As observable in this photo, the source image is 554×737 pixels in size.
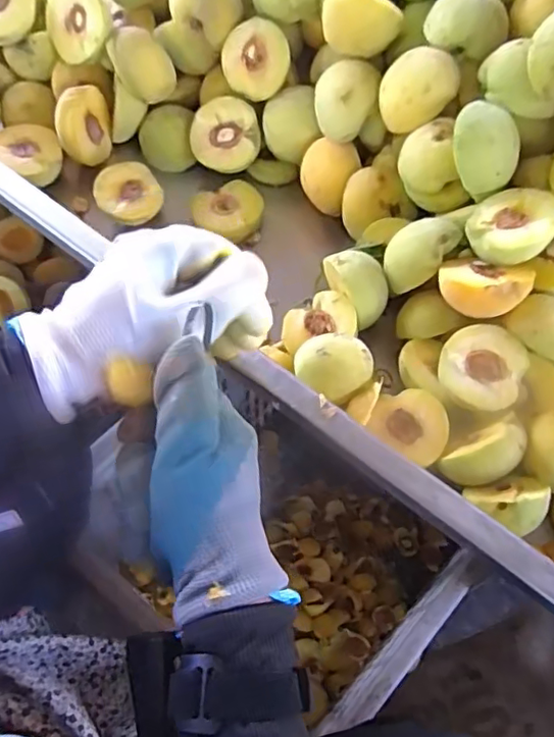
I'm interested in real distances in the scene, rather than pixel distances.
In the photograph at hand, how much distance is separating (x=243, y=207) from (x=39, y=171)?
17.5 centimetres

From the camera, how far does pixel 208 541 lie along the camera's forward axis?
0.274m

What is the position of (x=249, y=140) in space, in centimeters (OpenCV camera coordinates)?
(-2.3, -18.4, 56.3)

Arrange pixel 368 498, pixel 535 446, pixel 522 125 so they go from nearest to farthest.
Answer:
pixel 535 446 → pixel 522 125 → pixel 368 498

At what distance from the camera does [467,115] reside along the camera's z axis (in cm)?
45.6

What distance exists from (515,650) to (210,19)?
764mm

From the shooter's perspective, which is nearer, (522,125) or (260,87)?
(522,125)

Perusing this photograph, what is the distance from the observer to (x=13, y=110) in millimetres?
582

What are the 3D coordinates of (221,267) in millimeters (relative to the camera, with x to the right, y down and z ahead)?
(-30, -49, 345)

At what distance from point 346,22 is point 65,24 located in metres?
0.239

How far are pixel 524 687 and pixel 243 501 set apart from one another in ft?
2.050

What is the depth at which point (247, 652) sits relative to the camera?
25.1 centimetres

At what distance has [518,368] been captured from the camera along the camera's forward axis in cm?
41.3

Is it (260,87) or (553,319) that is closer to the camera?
(553,319)

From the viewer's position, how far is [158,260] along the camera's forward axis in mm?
339

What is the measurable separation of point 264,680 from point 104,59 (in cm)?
55.9

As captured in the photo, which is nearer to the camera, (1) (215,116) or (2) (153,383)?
(2) (153,383)

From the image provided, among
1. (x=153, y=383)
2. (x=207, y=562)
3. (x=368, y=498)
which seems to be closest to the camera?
(x=207, y=562)

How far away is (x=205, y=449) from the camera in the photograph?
288 mm

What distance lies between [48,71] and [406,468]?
48.4 cm

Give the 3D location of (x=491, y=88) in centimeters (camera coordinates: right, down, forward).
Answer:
(14.8, -18.3, 46.2)

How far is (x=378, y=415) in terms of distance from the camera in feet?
1.366

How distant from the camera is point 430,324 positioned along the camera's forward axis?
0.454 m
